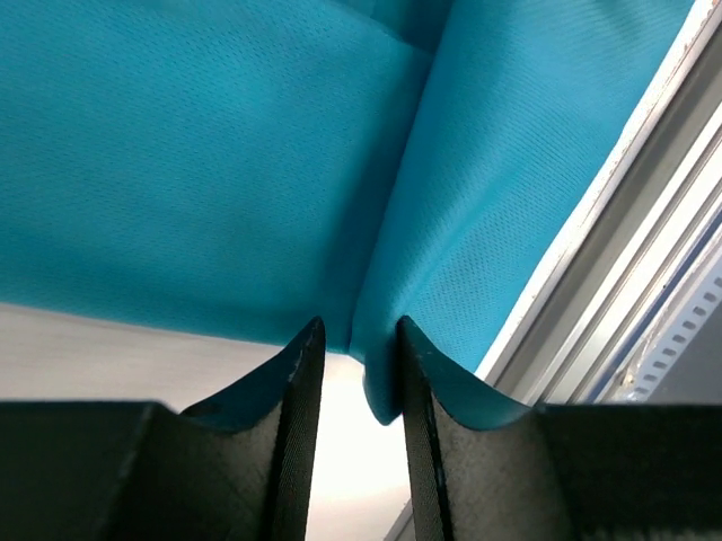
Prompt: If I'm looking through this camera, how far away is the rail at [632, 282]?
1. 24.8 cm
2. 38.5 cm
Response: 1

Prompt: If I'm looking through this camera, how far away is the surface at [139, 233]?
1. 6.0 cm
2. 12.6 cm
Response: 2

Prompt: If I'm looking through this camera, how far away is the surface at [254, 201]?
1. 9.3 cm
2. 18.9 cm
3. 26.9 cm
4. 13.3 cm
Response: 4

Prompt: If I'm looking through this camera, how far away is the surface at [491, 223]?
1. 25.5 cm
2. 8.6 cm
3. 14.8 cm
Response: 3

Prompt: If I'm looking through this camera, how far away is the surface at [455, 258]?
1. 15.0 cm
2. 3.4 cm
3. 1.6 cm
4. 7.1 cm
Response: 1

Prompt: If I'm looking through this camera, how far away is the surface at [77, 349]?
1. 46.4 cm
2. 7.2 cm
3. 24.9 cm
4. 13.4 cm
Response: 4

